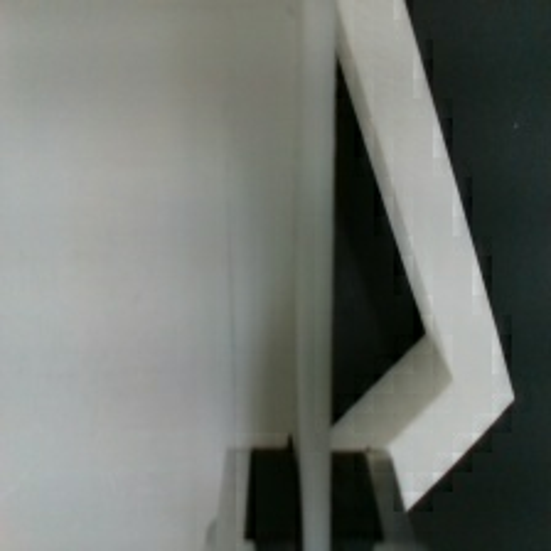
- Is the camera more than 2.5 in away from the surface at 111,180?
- Yes.
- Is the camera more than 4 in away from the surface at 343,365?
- Yes.
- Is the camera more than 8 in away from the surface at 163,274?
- No.
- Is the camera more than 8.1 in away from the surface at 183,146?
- No.
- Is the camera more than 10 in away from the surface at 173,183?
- No.
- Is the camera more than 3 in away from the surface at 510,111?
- Yes.
